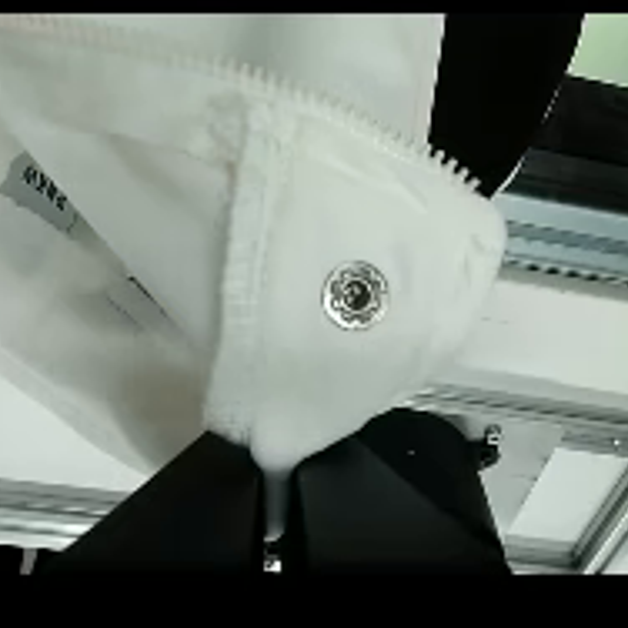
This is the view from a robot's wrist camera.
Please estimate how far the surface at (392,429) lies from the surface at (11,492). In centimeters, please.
24.3 cm
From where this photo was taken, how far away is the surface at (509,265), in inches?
15.7 in
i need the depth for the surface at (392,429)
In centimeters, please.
43.1 cm
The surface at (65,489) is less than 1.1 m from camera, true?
yes
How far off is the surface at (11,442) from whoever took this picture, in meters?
0.446 m
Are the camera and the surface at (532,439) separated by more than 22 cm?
yes
